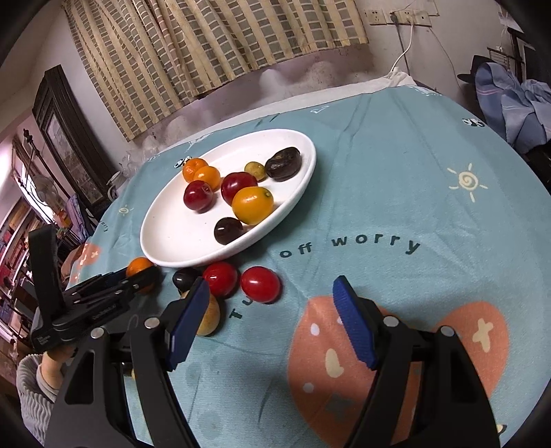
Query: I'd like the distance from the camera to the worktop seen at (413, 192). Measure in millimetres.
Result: ~162 mm
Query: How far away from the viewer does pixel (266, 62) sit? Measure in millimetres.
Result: ~732 mm
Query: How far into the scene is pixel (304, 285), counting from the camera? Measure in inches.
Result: ~6.1 in
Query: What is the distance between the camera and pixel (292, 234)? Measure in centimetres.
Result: ~19.6 cm
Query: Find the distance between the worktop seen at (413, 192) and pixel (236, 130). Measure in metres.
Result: ~0.427 m
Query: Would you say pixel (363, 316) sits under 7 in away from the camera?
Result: Yes
